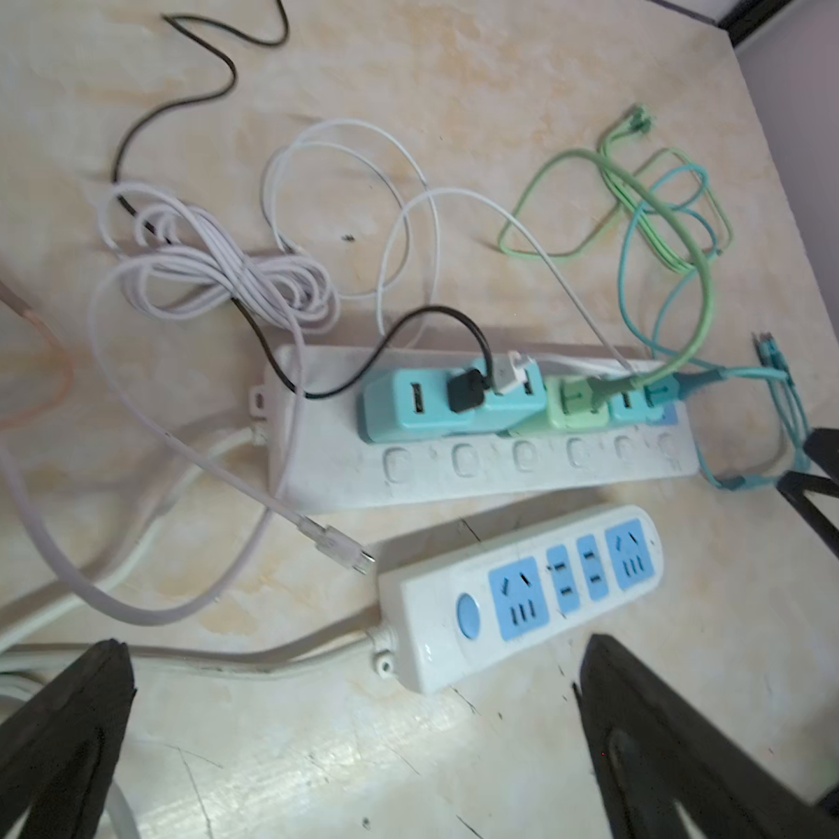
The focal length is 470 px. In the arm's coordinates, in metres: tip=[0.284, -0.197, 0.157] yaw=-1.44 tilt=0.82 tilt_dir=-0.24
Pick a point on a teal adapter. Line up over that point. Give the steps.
Teal adapter: pixel (406, 412)
Going straight down, the gripper lands at: (234, 600)
Error right in the image ≈ 0.056 m
Error up in the image ≈ 0.073 m
Image right, in the arm's axes = (cos(yaw), sin(yaw)) = (cos(-1.44), sin(-1.44)) = (0.130, -0.991)
Image up, in the arm's axes = (-sin(yaw), cos(yaw)) = (0.991, 0.130)
Move = error right * image right + error up * image up = 0.056 * (0.130, -0.991) + 0.073 * (0.991, 0.130) = (0.080, -0.046) m
New position = tip + move = (0.284, -0.197) + (0.080, -0.046) = (0.364, -0.243) m
Distance to move = sqrt(0.080^2 + (-0.046)^2) = 0.092 m
Already lined up (within 0.02 m)? 0.092 >= 0.02, so no
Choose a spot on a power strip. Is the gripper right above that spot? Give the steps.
Power strip: pixel (490, 598)
Going straight down, the gripper lands at: (234, 600)
Error right in the image ≈ 0.128 m
Error up in the image ≈ -0.003 m
Image right, in the arm's axes = (cos(yaw), sin(yaw)) = (cos(-1.44), sin(-1.44)) = (0.130, -0.991)
Image up, in the arm's axes = (-sin(yaw), cos(yaw)) = (0.991, 0.130)
Move = error right * image right + error up * image up = 0.128 * (0.130, -0.991) + (-0.003) * (0.991, 0.130) = (0.014, -0.127) m
New position = tip + move = (0.284, -0.197) + (0.014, -0.127) = (0.298, -0.324) m
Distance to move = sqrt(0.014^2 + (-0.127)^2) = 0.128 m
Lined up (within 0.02 m)? 0.128 >= 0.02, so no
